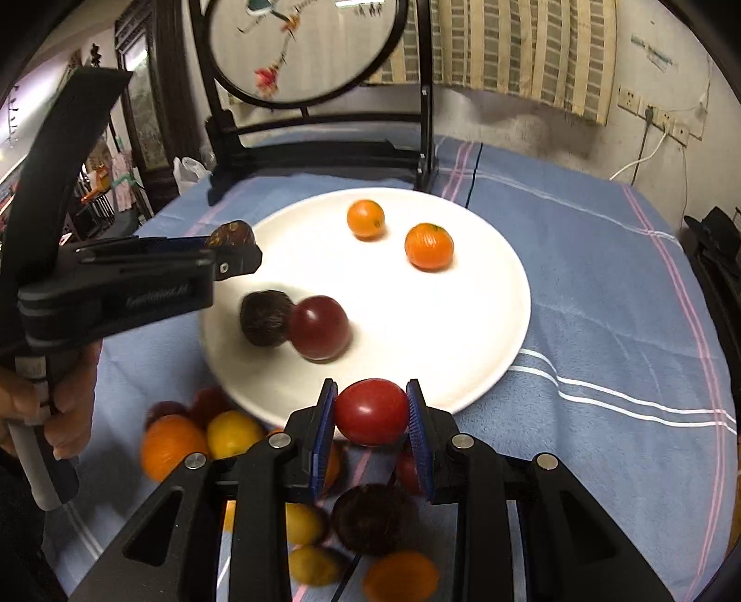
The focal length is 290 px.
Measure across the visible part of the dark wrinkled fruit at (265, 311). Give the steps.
Physical size ≈ 4.3 cm
Edge pixels: (259, 347), (270, 289)
Apparent size = √((270 − 259)² + (347 − 289)²) = 59 px
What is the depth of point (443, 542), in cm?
11.9
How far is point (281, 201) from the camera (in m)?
0.360
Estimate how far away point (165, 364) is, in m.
0.207
